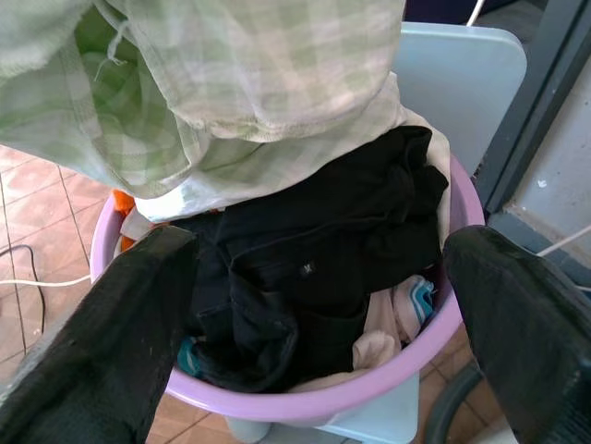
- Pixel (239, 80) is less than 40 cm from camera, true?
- yes
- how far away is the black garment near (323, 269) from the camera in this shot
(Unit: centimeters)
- about 26.5 cm
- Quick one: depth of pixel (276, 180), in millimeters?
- about 255 mm
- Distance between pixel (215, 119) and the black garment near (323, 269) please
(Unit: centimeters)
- about 13.7 cm
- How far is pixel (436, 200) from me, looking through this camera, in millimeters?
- about 309 mm
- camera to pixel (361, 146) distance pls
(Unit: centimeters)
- about 27.8 cm
